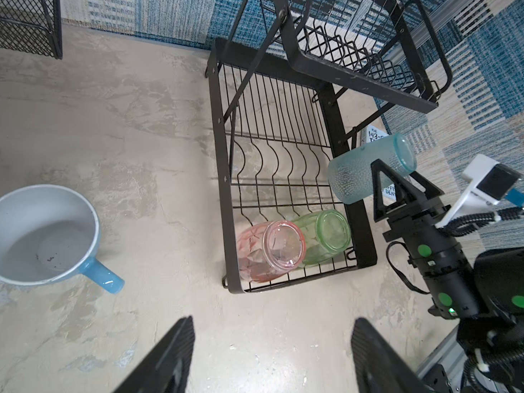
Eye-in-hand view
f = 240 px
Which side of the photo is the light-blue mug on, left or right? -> left
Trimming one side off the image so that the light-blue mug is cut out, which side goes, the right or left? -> left
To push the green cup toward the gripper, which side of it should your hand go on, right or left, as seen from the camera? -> right
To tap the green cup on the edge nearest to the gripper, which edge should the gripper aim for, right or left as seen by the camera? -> left
